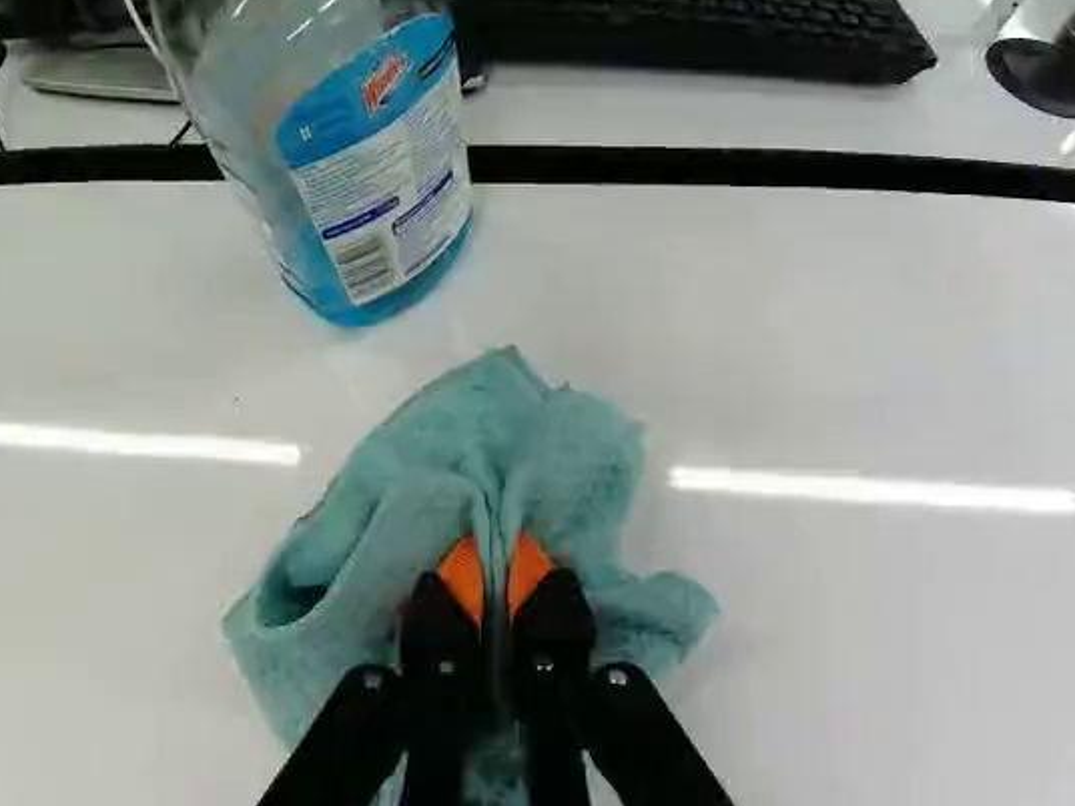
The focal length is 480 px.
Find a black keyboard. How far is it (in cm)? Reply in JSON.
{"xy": [694, 19], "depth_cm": 30.1}
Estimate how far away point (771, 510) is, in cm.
22.6
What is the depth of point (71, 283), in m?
0.278
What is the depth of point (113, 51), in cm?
32.7
